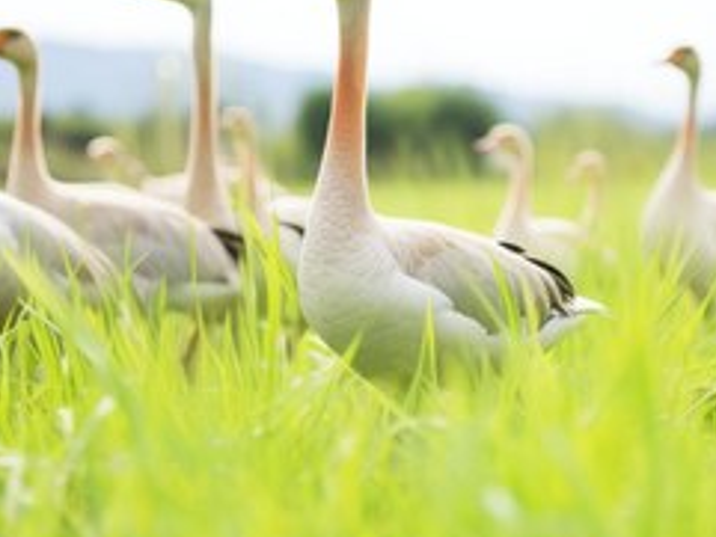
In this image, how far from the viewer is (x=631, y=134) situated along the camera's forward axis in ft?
42.5

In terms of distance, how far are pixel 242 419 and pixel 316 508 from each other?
2.41ft

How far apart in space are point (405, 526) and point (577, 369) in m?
1.26

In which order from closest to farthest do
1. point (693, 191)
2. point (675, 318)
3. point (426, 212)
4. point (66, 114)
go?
point (675, 318)
point (693, 191)
point (426, 212)
point (66, 114)

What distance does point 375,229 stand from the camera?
3857 millimetres

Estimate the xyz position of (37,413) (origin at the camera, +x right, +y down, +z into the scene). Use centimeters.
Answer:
(-72, 33, 298)

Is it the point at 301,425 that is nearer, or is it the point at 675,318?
the point at 301,425

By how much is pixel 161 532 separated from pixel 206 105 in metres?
5.26

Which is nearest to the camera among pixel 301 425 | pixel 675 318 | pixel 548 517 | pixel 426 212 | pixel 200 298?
pixel 548 517

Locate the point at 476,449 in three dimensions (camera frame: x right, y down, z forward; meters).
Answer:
(0.19, 0.29, 2.02)

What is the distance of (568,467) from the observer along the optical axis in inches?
69.1

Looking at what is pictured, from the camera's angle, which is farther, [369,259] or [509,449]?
[369,259]

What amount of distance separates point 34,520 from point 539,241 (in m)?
5.38

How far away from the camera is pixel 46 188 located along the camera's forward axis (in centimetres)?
630

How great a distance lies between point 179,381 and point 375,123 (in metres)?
24.7

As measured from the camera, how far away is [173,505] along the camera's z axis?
78.8 inches

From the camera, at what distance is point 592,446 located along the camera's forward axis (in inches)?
80.3

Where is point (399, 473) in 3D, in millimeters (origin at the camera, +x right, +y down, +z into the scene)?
(83, 409, 2513)

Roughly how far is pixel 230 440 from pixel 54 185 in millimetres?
4150

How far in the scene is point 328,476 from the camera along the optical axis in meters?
2.24

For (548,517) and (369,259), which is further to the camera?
(369,259)

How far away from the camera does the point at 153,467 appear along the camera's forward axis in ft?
6.78

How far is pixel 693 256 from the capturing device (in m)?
6.87
